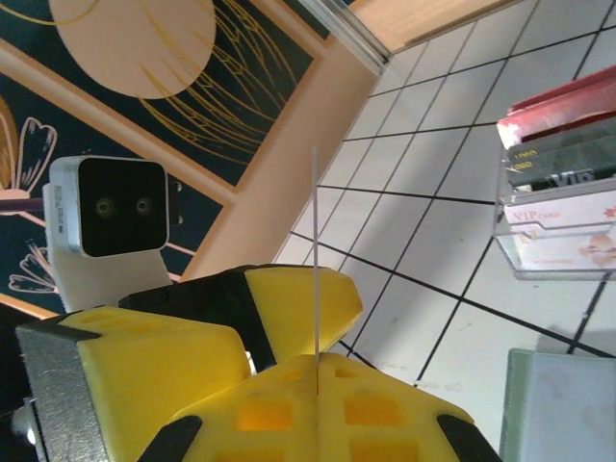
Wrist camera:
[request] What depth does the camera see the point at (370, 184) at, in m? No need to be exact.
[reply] approx. 0.57 metres
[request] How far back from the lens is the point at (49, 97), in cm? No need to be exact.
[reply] approx. 59 centimetres
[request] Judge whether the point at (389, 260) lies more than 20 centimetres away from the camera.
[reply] yes
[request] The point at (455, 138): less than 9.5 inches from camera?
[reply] no
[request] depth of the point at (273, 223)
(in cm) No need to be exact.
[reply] approx. 78 centimetres
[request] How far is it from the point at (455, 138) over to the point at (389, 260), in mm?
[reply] approx. 173 millimetres
